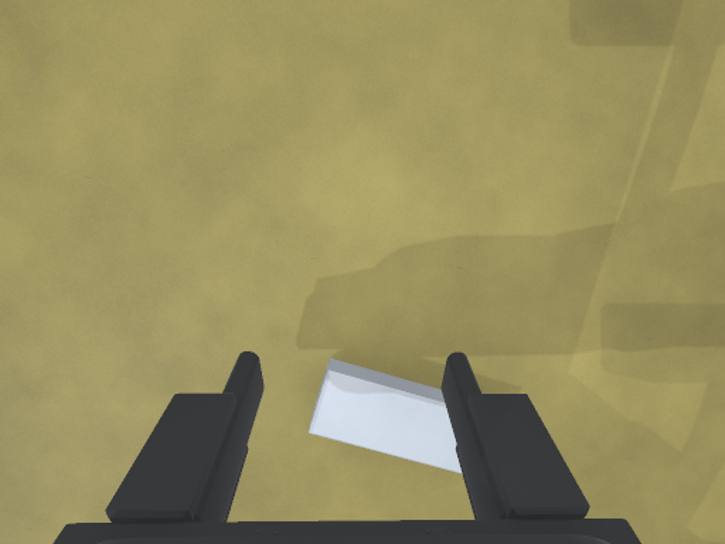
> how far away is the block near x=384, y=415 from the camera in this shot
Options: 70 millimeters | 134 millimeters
134 millimeters
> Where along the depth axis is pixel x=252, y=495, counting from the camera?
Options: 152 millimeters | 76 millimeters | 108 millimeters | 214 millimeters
152 millimeters
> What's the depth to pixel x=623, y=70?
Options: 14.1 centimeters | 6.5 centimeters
14.1 centimeters
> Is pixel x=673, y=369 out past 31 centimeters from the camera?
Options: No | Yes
No
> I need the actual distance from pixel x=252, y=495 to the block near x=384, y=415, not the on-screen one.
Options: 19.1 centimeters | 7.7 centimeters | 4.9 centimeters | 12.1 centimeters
7.7 centimeters
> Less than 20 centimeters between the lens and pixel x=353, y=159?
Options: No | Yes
Yes
